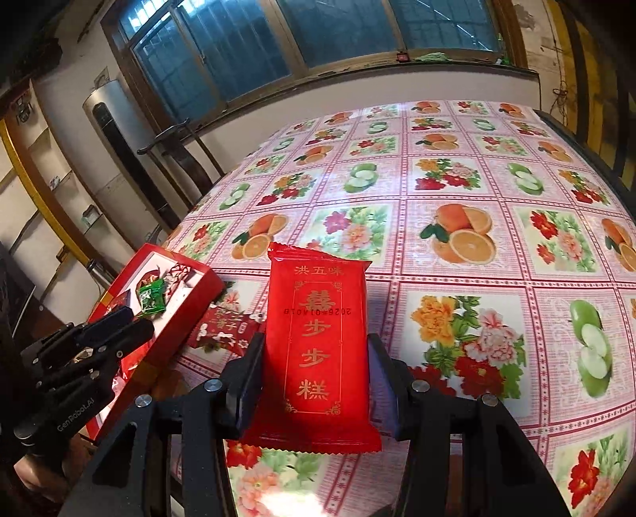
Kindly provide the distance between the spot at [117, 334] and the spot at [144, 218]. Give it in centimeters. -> 220.2 cm.
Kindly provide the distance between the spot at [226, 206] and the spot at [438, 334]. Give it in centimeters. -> 39.2 cm.
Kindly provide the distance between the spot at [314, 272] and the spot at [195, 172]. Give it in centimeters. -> 152.2 cm.
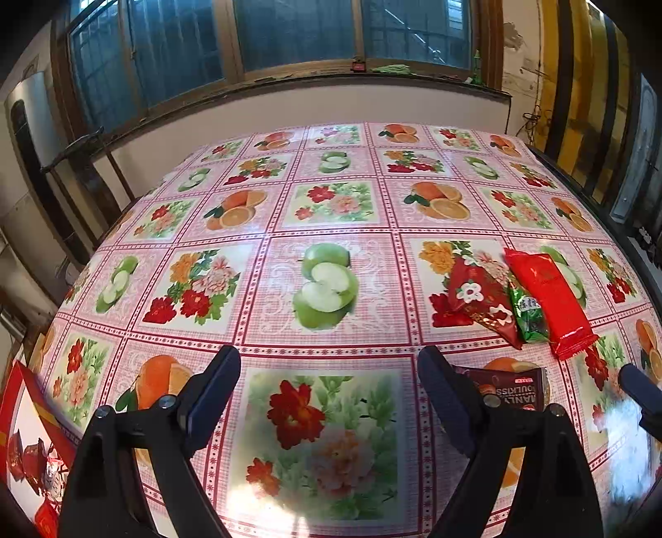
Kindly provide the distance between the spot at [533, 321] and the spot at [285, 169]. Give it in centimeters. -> 35.8 cm.
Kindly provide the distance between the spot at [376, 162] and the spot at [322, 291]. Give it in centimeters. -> 25.0 cm.
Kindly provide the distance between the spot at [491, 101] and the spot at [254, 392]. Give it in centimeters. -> 147.7 cm.
